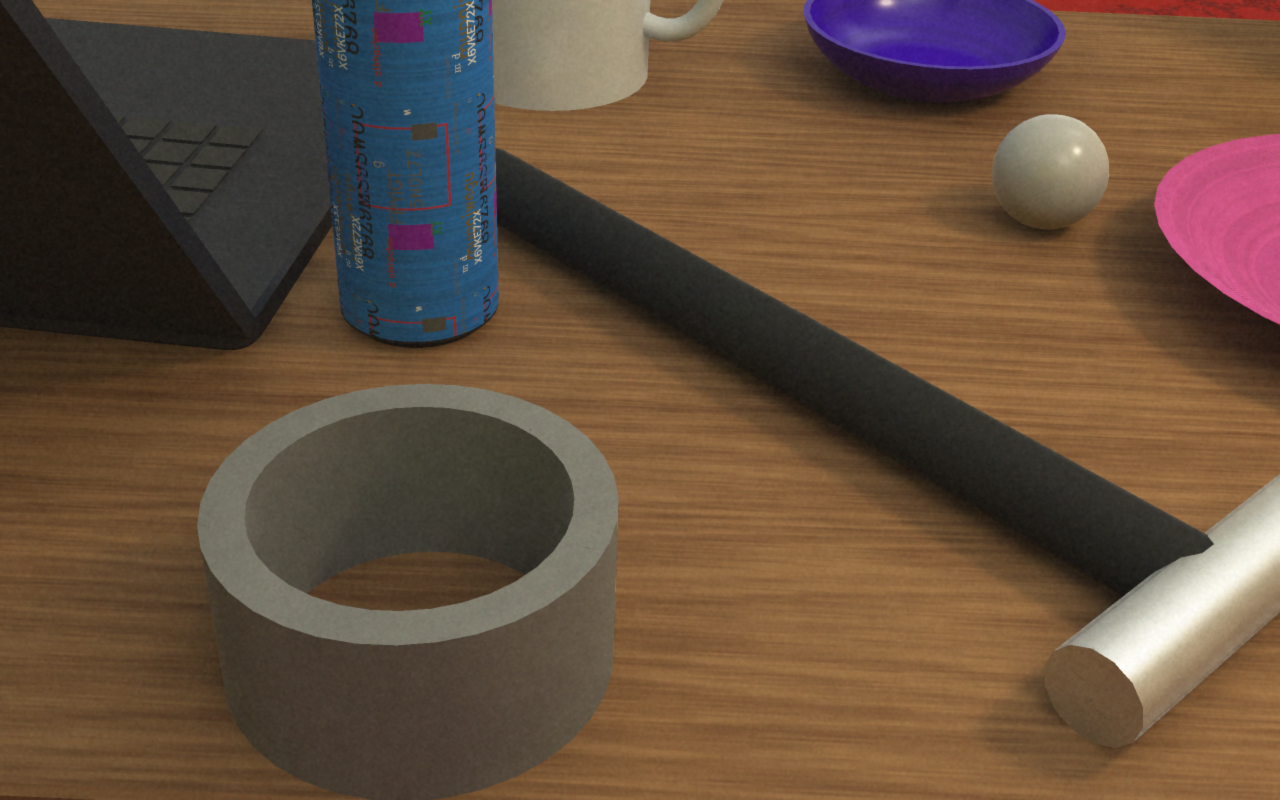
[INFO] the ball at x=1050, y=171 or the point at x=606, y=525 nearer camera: The point at x=606, y=525.
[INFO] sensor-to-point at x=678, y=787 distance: 34.6 cm.
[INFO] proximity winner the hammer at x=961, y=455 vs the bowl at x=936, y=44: The hammer.
